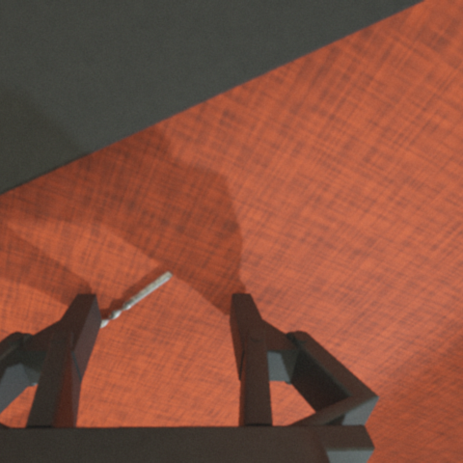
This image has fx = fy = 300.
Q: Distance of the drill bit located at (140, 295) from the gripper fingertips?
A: 0.013 m
